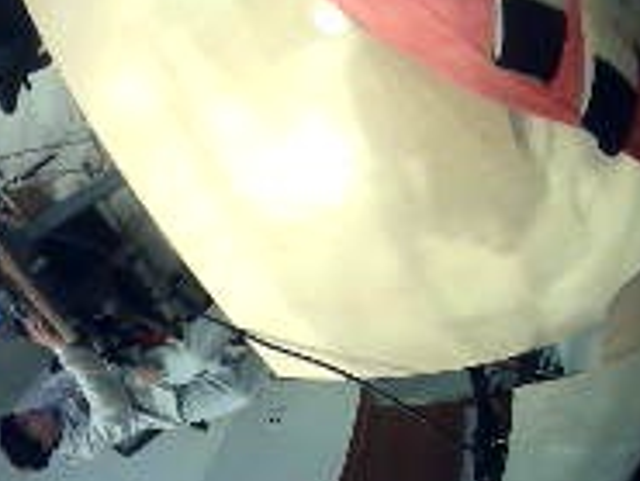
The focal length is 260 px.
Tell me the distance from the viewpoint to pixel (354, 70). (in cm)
13.1 cm
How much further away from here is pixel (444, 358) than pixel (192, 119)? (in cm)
10.2 cm
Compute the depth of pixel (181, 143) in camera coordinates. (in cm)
17.2 cm
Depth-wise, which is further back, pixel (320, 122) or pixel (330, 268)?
pixel (330, 268)
